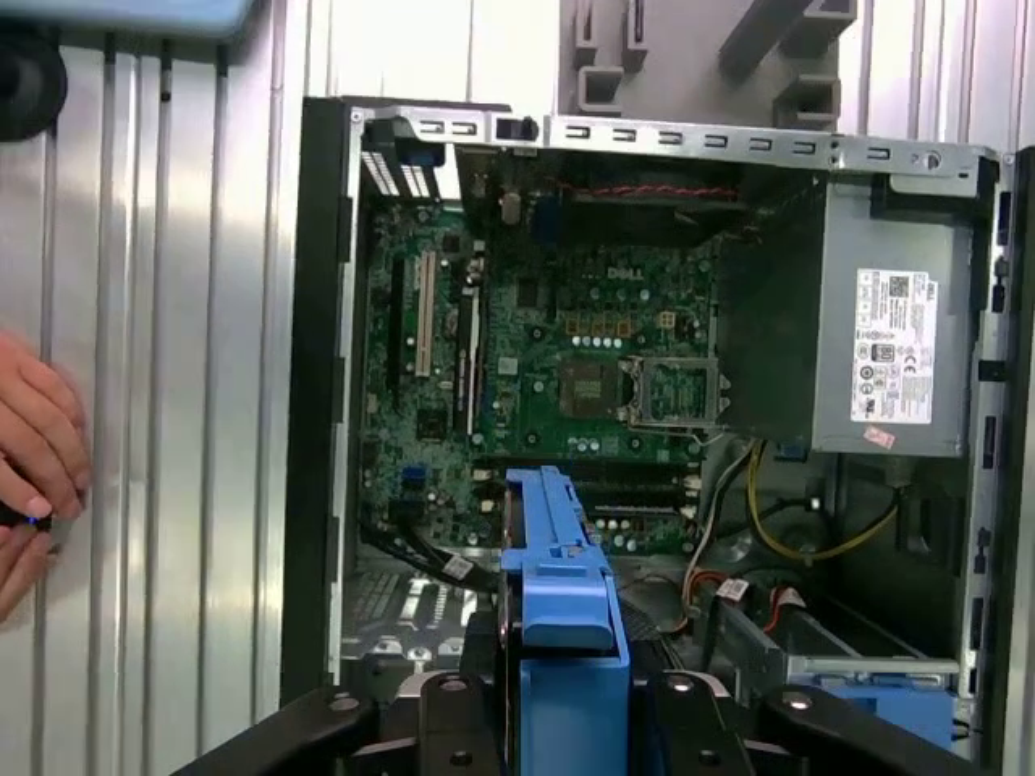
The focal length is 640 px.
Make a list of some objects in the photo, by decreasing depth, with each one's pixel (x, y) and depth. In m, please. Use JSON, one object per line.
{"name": "green motherboard", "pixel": [495, 353], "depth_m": 0.460}
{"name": "grey power supply", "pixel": [846, 325], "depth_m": 0.326}
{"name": "light blue plastic object", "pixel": [925, 713], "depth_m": 0.314}
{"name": "light blue plastic object", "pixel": [574, 689], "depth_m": 0.125}

